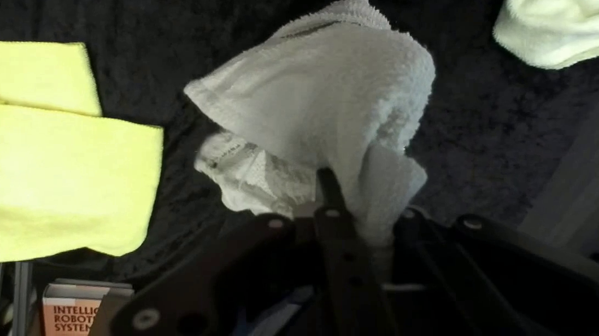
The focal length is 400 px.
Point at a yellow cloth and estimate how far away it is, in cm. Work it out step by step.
Position in the image: (42, 170)
Opposite edges: (42, 43), (42, 256)
Size in the image = 256 - 43 = 213 px
True size ≈ 18.8 cm
Distance from the camera = focal length × true size / size in the image = 400 × 18.8 / 213 = 35.3 cm
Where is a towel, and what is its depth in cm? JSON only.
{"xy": [314, 100], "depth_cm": 16.7}
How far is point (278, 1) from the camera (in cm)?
32.6
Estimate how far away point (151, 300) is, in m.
0.09
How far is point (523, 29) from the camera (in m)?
0.32
